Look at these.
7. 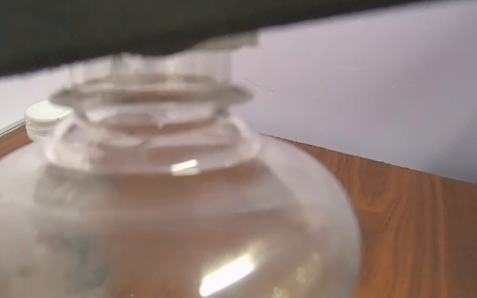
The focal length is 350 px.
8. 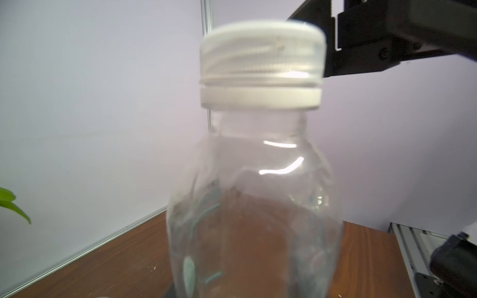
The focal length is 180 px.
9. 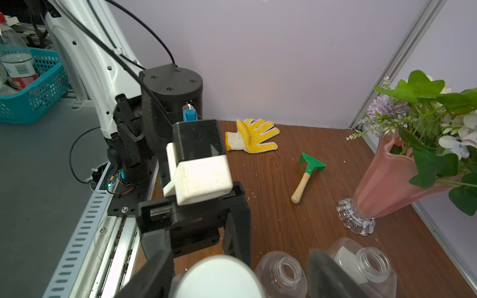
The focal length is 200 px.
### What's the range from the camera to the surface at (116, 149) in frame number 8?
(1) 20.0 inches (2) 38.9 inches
1

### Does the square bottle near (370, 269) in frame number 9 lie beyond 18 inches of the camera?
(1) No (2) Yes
1

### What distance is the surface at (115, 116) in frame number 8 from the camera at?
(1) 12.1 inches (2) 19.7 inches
2

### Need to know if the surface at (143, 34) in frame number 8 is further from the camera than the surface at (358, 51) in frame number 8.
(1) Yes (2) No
1

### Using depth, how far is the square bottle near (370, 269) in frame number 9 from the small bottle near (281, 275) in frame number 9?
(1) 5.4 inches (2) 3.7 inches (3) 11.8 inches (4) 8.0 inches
1

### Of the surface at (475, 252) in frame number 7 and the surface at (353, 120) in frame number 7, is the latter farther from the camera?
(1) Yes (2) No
1

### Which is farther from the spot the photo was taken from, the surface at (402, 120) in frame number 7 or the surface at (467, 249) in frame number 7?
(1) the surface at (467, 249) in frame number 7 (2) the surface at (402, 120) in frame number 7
2

